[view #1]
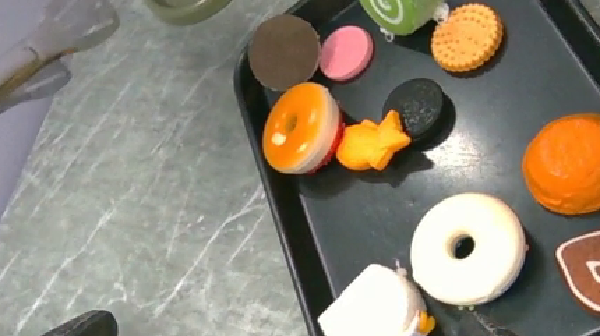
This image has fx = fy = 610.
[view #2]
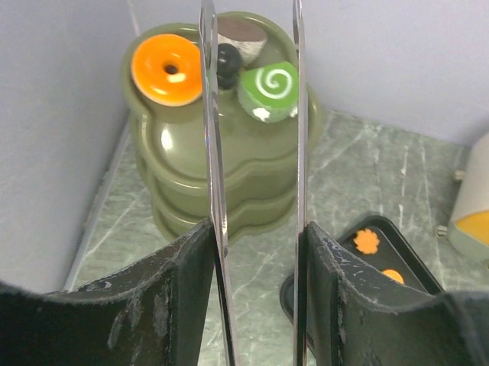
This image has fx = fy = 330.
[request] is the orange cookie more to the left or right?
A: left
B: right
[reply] A
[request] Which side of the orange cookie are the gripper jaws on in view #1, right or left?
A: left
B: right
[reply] A
